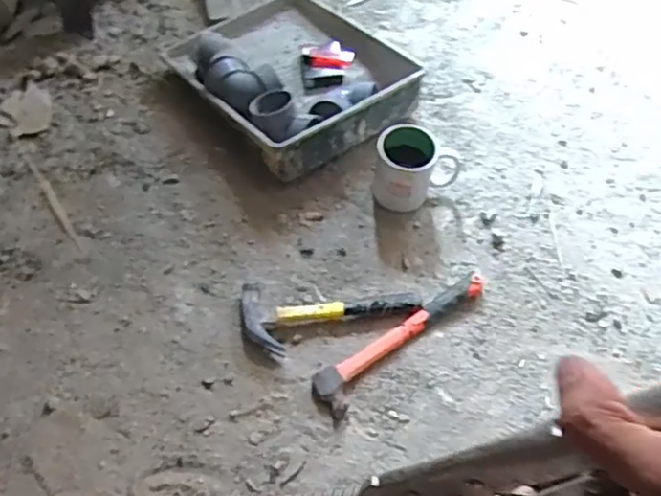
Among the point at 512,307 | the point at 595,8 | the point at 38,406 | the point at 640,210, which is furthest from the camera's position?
the point at 595,8

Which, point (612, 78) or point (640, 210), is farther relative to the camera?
point (612, 78)

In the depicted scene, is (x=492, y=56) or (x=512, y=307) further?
(x=492, y=56)

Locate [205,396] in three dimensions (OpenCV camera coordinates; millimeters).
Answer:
(-143, 169, 776)

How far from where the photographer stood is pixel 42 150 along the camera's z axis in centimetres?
99.6

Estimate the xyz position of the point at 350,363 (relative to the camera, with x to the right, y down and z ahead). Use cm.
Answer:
(2.4, 13.6, 79.7)

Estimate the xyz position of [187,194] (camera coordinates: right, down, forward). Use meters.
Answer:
(-0.203, -0.076, 0.947)

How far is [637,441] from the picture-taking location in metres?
0.223

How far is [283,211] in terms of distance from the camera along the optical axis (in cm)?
93.7

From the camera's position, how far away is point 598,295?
874mm

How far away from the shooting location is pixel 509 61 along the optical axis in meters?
1.123

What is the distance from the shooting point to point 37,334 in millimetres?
832

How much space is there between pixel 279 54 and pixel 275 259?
15.68 inches

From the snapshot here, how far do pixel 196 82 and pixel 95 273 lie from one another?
330mm

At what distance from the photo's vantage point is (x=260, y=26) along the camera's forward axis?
112.8cm

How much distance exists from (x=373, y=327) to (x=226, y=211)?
266 millimetres

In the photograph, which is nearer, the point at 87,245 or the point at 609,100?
the point at 87,245

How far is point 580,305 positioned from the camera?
864 mm

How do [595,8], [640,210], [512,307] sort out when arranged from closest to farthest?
[512,307] < [640,210] < [595,8]

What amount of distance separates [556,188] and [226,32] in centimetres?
59.4

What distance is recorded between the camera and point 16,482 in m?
0.730

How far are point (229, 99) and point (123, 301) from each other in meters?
0.321

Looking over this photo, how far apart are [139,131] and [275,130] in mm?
227
